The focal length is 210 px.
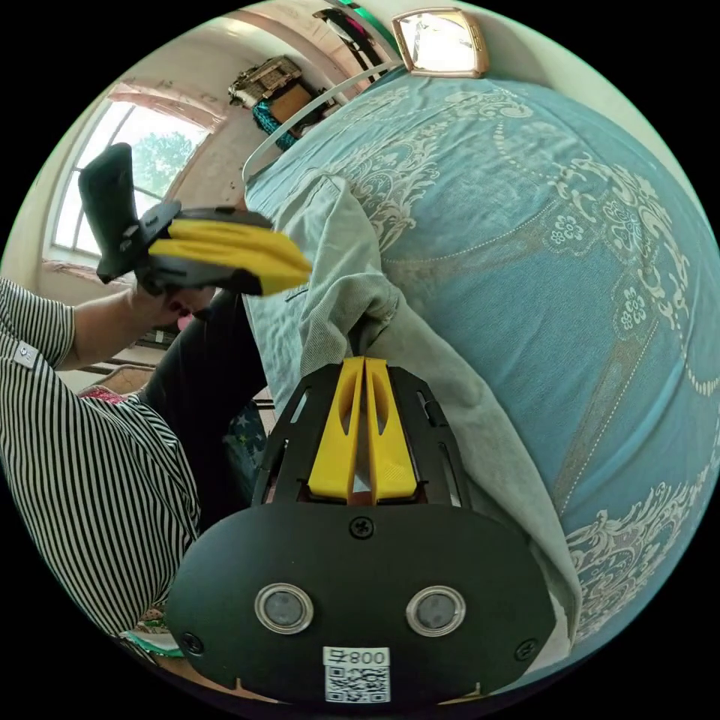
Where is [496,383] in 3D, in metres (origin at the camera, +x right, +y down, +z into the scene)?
(0.146, 0.019, 0.201)

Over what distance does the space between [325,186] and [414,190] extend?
0.571ft

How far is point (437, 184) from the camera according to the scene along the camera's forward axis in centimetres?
26.4

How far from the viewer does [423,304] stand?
25.6cm

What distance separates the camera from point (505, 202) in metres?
0.206

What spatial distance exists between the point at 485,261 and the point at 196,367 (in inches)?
21.46

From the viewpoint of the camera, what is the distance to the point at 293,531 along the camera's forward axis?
43mm

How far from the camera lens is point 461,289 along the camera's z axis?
23.4 cm

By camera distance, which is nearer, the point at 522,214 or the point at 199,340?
the point at 522,214

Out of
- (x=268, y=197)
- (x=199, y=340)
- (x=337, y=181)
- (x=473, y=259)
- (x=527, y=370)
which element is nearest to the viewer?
(x=527, y=370)

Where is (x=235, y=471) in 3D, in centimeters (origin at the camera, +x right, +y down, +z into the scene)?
(-26.2, 21.8, 35.8)

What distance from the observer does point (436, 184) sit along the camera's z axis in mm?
265

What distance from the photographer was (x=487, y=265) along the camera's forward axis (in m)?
0.219

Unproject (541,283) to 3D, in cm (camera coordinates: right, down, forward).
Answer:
(21.0, -9.7, 18.2)

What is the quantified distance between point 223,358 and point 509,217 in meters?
0.568

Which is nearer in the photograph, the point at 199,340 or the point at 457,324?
the point at 457,324

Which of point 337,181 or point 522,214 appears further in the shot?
point 337,181

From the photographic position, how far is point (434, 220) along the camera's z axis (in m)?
0.263

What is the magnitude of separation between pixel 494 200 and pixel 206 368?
23.75 inches

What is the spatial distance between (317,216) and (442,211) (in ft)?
0.707

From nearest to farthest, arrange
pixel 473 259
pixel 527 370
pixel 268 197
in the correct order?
pixel 527 370
pixel 473 259
pixel 268 197

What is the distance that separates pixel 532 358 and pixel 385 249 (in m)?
0.257

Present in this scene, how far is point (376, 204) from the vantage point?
32.2 centimetres
